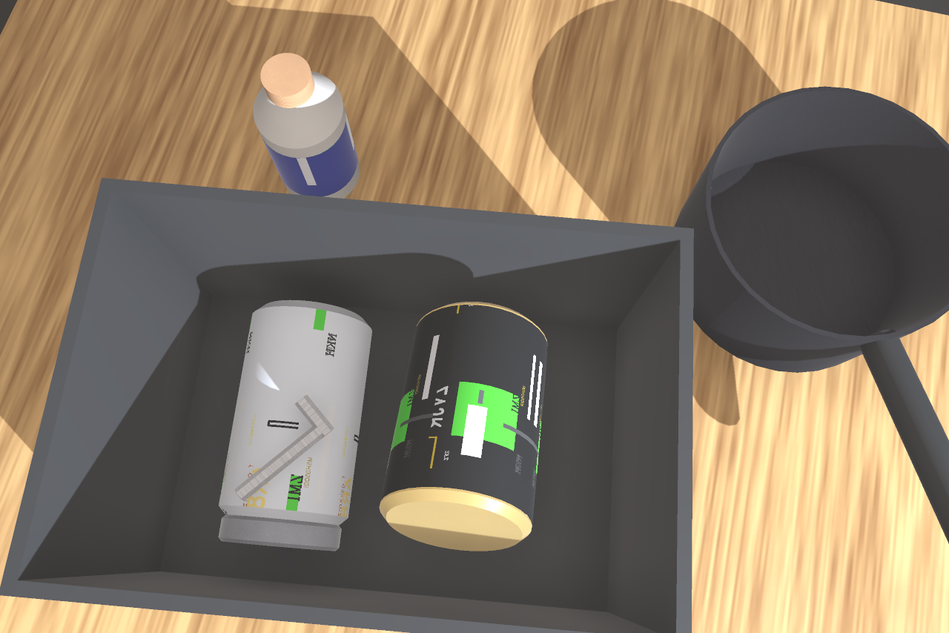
**Would you say the jar near x=272, y=421 is behind the pot near x=830, y=249, depth-wise, from the camera's view?
Options: No | Yes**
No

**How far does the can near x=468, y=430 lie from the point of view of this shot?
Options: 36.3 cm | 73.7 cm | 51.7 cm**
36.3 cm

**Let me know the depth of the hex key near x=291, y=451.
Options: 24.9 cm | 44.1 cm**
44.1 cm

